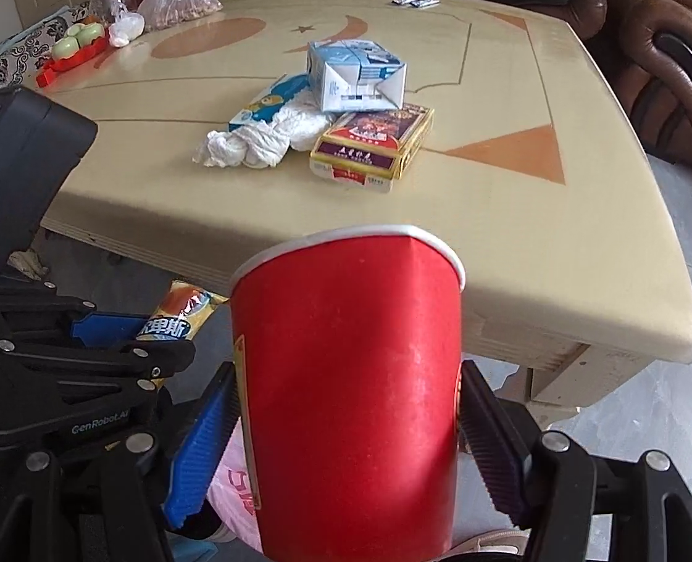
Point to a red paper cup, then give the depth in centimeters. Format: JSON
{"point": [349, 397], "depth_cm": 8.3}
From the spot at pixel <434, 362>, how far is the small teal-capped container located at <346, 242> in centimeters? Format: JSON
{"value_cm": null}
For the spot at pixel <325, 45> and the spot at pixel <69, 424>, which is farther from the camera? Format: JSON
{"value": "spot at pixel <325, 45>"}
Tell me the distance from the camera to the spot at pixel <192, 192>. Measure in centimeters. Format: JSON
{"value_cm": 26.5}
